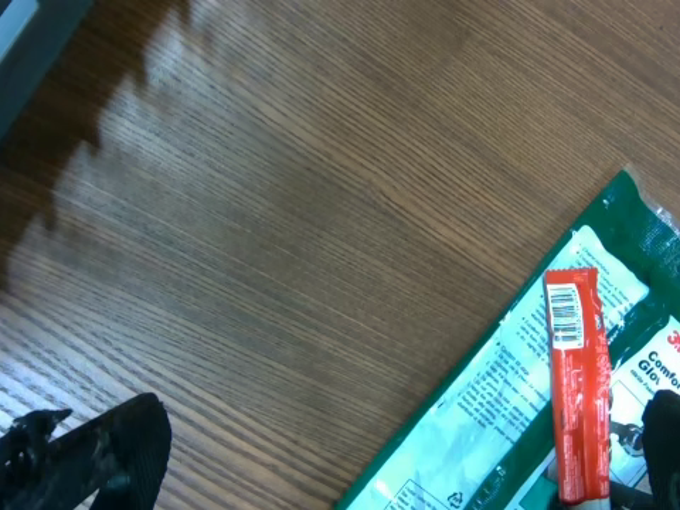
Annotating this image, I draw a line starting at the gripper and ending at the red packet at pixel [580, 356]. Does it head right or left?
right

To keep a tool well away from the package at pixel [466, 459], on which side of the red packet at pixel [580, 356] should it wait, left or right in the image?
right

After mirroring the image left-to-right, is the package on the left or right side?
left

